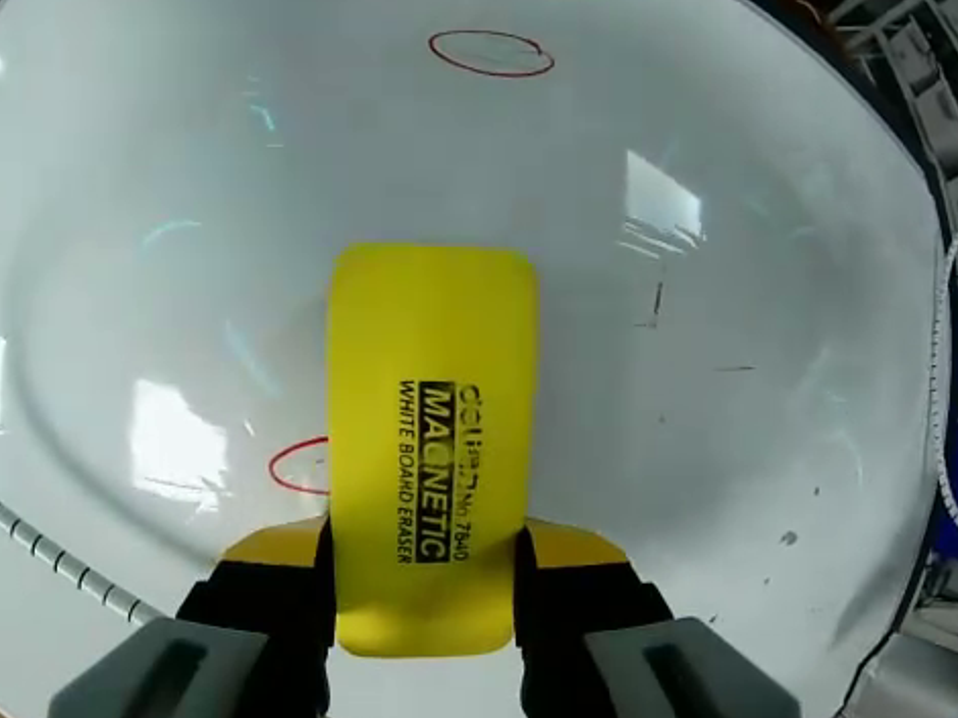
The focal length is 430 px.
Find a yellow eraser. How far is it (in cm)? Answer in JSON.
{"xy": [429, 323], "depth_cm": 8.9}
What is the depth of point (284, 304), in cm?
12.4
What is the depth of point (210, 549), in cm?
11.6
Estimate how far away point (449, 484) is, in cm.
8.7
